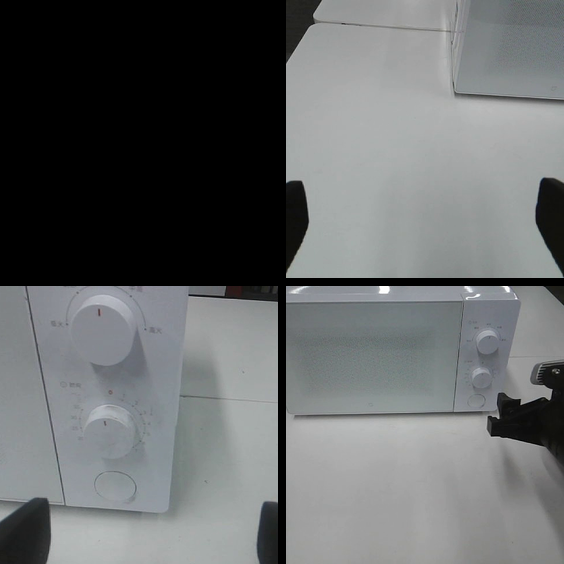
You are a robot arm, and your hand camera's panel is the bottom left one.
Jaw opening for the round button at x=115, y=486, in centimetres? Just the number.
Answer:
3.5
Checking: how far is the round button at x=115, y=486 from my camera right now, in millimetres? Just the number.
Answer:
283
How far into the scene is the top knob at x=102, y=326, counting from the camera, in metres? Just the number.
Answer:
0.193
